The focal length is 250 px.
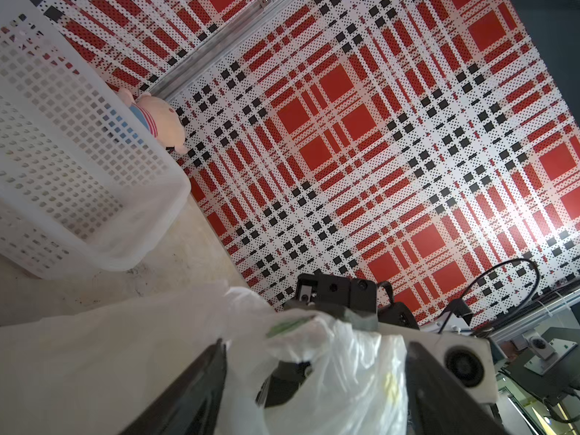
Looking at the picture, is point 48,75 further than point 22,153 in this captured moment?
Yes

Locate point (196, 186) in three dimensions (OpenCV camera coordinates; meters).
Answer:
(-0.273, -0.086, 0.766)

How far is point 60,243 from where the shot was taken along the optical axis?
247 millimetres

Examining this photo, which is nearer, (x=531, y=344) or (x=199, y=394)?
(x=199, y=394)

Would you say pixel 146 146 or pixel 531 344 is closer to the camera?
pixel 146 146

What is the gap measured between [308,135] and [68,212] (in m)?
0.518

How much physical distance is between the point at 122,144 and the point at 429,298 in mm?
785

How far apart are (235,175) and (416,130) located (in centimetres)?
51.6

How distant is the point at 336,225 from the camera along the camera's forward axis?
2.290ft

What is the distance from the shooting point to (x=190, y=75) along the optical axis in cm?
72.1

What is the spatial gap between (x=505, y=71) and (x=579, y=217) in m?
0.402

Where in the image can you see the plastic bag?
(109,360)

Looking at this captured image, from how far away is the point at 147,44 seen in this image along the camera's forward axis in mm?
609

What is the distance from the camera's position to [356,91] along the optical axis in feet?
2.129

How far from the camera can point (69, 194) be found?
39.3 centimetres

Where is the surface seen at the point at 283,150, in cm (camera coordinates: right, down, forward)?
(-1.6, -17.8, 70.4)

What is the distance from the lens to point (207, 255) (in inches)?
23.70

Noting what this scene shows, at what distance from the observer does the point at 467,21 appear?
0.580 meters
